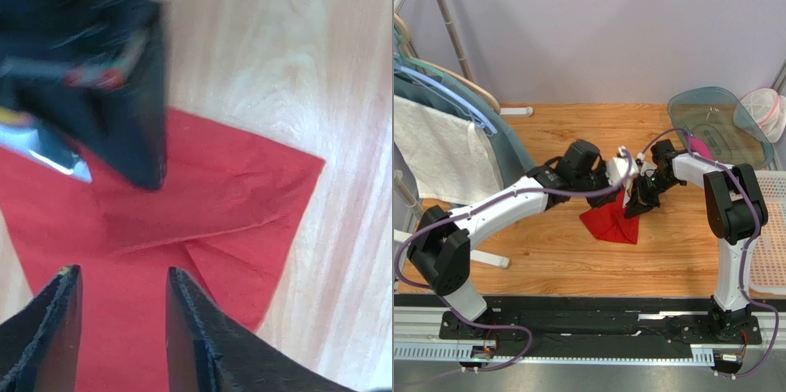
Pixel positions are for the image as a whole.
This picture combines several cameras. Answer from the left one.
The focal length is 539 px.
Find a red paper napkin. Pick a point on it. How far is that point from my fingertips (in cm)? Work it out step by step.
Where the fingertips would meet: pixel (123, 284), depth ≈ 14.9 cm
Red paper napkin: pixel (235, 198), depth ≈ 28.2 cm
Forward = object depth − fingertip depth = 28.2 − 14.9 = 13.3 cm
Right of the fingertips ≈ 5.8 cm
Down from the fingertips ≈ -2.8 cm
Straight-line distance = √(forward² + right² + down²) = √(13.3² + 5.8² + (-2.8)²) = 14.8 cm
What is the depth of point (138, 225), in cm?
29.4
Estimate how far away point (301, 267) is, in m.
0.277
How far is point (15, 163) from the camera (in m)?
0.311
